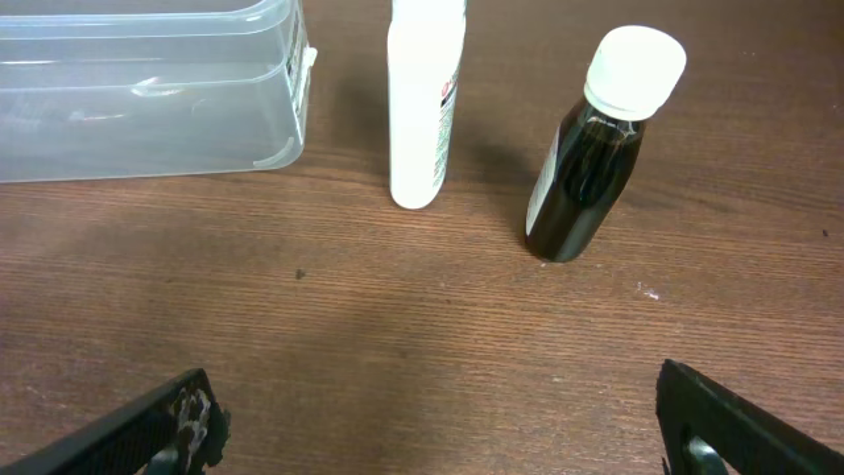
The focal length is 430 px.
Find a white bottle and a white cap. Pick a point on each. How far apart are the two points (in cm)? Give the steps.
White bottle: pixel (426, 139), depth ≈ 20.3 cm
White cap: pixel (637, 65), depth ≈ 14.9 cm
Offset across the image ≈ 7.4 cm
Depth offset = 20.3 - 14.9 = 5.4 cm
Distance = √(offset across the image² + depth offset²) = √(7.4² + 5.4²) = 9.2 cm
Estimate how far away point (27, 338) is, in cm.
20.0
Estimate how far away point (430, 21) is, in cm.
16.3
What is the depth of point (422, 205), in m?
0.247
